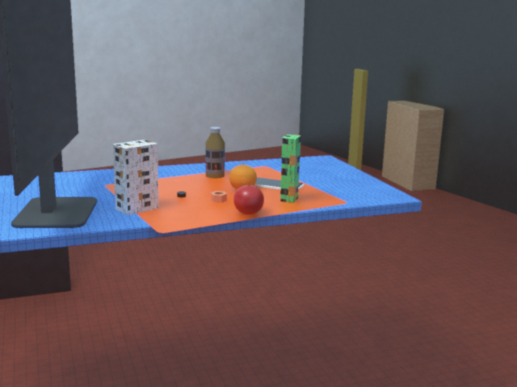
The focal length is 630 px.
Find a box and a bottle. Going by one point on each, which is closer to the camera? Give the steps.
Box: pixel (290, 168), depth ≈ 166.4 cm
Bottle: pixel (215, 154), depth ≈ 188.7 cm
Comparison: 166.4 < 188.7
Closer: box
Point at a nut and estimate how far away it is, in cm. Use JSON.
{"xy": [219, 197], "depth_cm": 167.3}
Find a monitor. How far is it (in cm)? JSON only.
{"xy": [40, 106], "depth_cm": 139.5}
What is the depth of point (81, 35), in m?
4.696
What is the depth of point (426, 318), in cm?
271.2
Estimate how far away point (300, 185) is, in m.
1.830
